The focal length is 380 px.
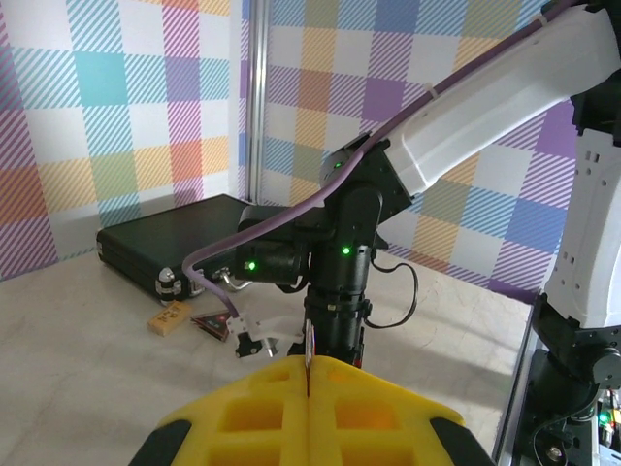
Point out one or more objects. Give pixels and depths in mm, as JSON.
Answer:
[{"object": "black case", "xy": [175, 238], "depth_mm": 642}, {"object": "dark red tag", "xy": [211, 325], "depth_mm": 541}, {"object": "tan tag", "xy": [170, 317], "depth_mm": 539}]

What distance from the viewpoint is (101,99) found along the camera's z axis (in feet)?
2.218

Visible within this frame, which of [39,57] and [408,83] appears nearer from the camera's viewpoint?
[39,57]

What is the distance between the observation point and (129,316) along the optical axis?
55.2 cm

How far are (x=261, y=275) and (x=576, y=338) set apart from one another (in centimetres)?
33.7

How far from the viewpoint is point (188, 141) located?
0.866m

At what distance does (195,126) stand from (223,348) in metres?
0.553

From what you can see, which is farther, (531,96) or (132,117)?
(132,117)

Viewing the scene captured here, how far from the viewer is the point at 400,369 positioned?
20.02 inches

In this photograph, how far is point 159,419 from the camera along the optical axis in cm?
40.6

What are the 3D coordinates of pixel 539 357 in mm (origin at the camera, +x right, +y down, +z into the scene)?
(318, 167, 511)

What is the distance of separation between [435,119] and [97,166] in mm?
641

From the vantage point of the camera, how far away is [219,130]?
36.85 inches

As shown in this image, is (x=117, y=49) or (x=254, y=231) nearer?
(x=254, y=231)

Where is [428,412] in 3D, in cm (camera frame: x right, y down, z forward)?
(2.1, 3.1, 6.5)

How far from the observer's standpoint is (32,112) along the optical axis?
595 millimetres

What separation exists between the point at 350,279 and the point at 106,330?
0.378 meters

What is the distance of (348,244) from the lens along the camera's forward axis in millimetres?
321
